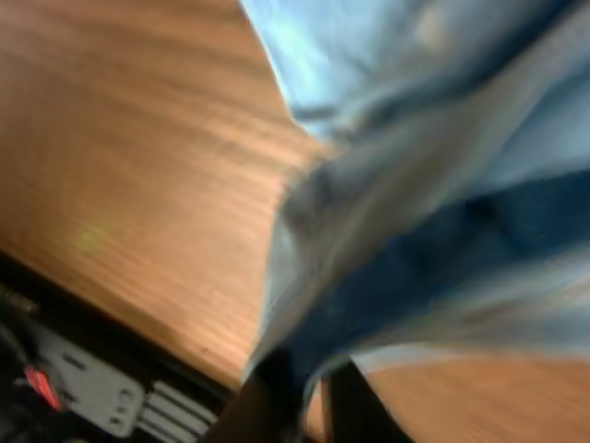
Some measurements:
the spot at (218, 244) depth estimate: 18.9 cm.
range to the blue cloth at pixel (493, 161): 13.4 cm.
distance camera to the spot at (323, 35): 13.1 cm.
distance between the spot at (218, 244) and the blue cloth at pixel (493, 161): 12.2 cm.
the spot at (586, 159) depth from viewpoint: 12.6 cm.
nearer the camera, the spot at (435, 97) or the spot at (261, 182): The spot at (435, 97).
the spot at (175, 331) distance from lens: 23.1 cm.
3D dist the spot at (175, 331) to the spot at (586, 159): 21.2 cm.
